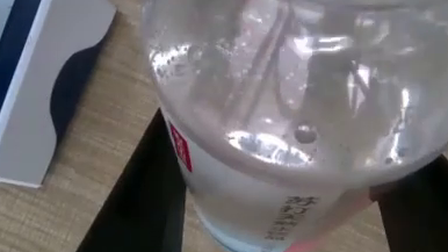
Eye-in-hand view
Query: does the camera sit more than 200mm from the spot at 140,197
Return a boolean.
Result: false
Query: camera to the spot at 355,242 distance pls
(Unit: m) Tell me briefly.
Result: The spot at 355,242 has a depth from the camera of 0.19m.
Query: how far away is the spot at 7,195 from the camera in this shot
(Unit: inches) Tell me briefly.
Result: The camera sees the spot at 7,195 at a depth of 8in.
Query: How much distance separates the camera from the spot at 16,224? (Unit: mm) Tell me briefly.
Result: The z-distance from the camera to the spot at 16,224 is 196mm.
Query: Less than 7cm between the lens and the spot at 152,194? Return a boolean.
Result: false
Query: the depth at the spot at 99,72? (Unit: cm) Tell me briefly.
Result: The camera is separated from the spot at 99,72 by 21cm.
